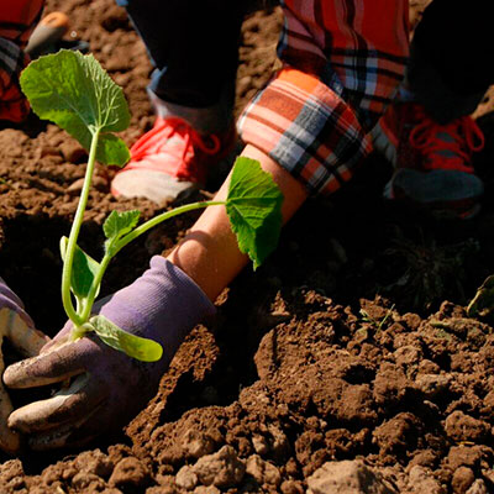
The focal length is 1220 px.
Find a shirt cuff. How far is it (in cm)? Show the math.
Location: (306, 130)
Edges: (259, 93), (353, 169)
Size in pixels = √((353 - 259)² + (169 - 93)²) = 121 px
Physical size ≈ 11.7 cm
Depth = focal length × physical size / size in pixels = 1220 × 11.7 / 121 = 118.0 cm
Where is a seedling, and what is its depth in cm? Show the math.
Location: (94, 130)
Edges: (47, 56), (161, 355)
Size in pixels = √((161 - 47)² + (355 - 56)²) = 320 px
Physical size ≈ 29.1 cm
Depth = focal length × physical size / size in pixels = 1220 × 29.1 / 320 = 110.9 cm
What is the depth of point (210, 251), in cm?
115.3
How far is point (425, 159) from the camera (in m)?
1.397
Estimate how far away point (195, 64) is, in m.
1.377
